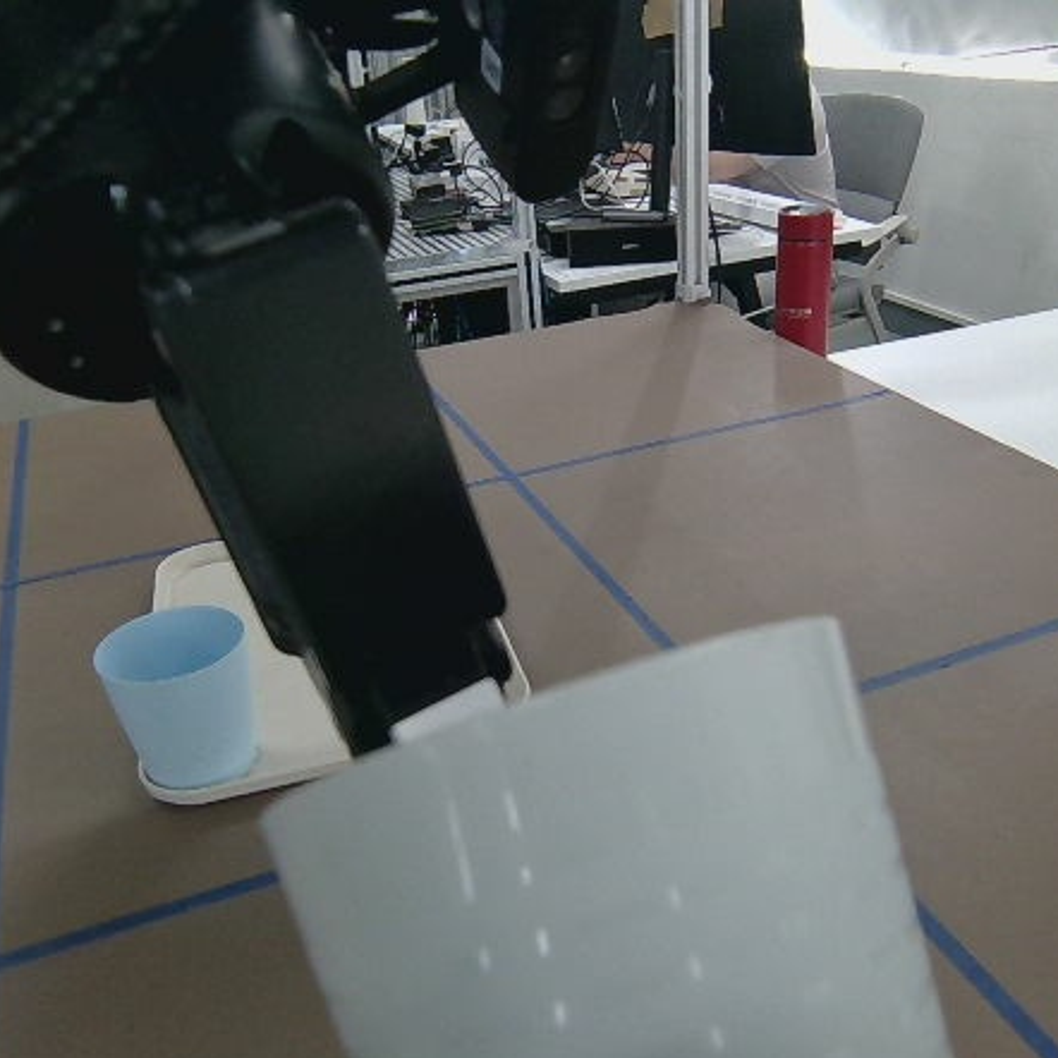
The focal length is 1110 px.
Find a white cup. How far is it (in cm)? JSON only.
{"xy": [606, 915], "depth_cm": 12.6}
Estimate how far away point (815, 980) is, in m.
0.130
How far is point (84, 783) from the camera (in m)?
0.622
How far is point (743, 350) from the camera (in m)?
1.234
